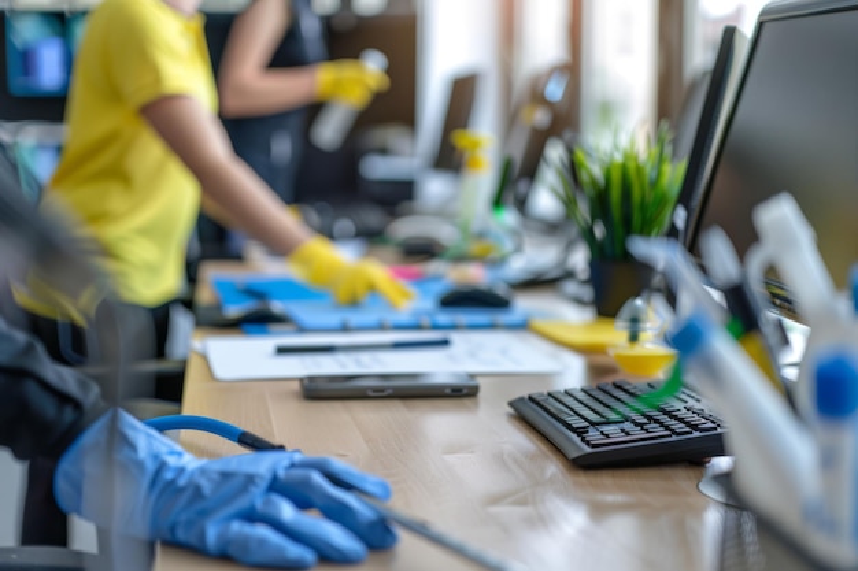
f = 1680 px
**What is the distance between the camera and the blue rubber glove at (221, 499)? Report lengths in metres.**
~1.24 meters

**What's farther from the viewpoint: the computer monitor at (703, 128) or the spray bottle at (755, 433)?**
the computer monitor

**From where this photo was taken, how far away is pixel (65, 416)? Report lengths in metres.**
~1.45 meters

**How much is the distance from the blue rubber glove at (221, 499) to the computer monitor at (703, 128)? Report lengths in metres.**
~0.84 meters

